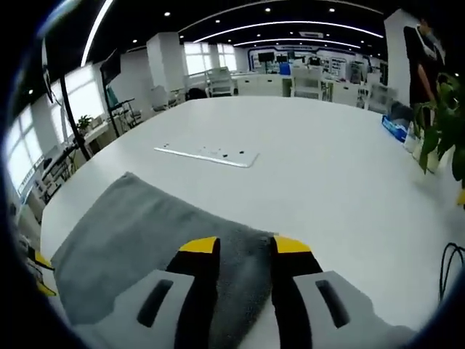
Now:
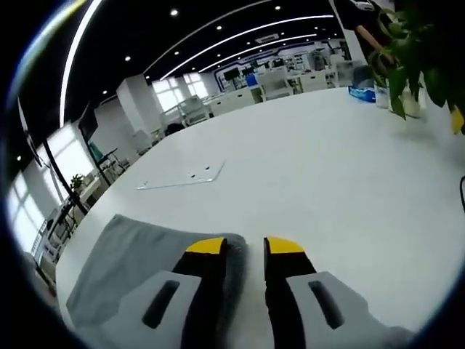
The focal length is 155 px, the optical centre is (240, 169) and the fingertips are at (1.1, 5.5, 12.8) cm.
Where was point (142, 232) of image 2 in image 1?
[162, 203]
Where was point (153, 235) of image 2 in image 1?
[178, 212]
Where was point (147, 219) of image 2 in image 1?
[168, 189]
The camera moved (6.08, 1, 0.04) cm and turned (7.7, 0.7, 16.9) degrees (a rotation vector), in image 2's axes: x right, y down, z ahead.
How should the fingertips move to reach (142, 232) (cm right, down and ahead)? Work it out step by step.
Match in image 1: (162, 203)
Lens distortion: too large to triangulate
Estimated depth: about 20.8 cm
Right of the camera: about -16.5 cm
Down from the camera: about 10.6 cm
From the fingertips = (right, down, depth) - fingertips = (-16.5, 10.6, 20.8) - (1.1, 5.5, 12.8) = (-17.6, 5.1, 8.0) cm
Is that point where the fingertips would close? no
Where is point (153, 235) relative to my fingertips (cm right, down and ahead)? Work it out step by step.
Match in image 1: (178, 212)
Lens distortion: too large to triangulate
Estimated depth: about 19.2 cm
Right of the camera: about -13.1 cm
Down from the camera: about 10.0 cm
From the fingertips = (right, down, depth) - fingertips = (-13.1, 10.0, 19.2) - (1.1, 5.5, 12.8) = (-14.2, 4.5, 6.4) cm
Is that point where the fingertips would close? no
